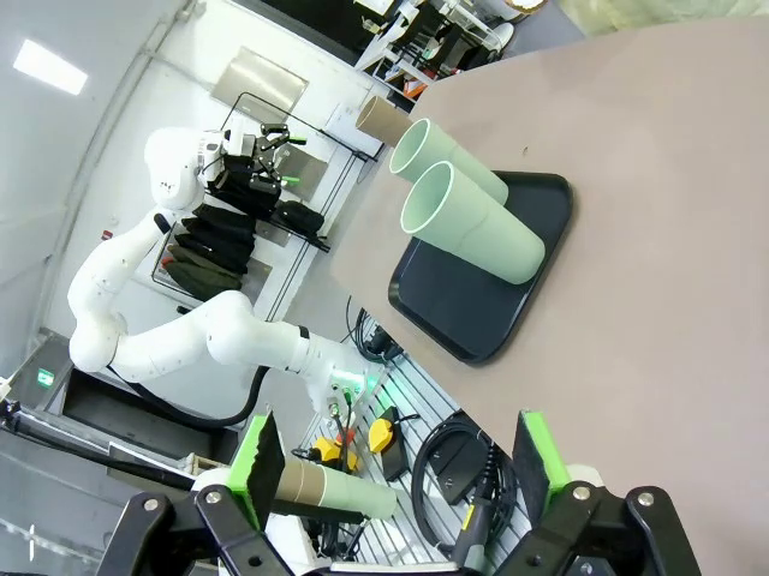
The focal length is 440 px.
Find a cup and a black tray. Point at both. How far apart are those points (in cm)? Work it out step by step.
Cup: at (447, 210), depth ≈ 41.7 cm
Black tray: at (463, 306), depth ≈ 59.4 cm
Offset across the image ≈ 10.6 cm
Depth offset = 59.4 − 41.7 = 17.7 cm
Straight-line distance = √(offset across the image² + depth offset²) = √(10.6² + 17.7²) = 20.6 cm
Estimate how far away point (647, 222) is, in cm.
38.3
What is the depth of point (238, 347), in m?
0.868
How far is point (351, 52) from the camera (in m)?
4.008
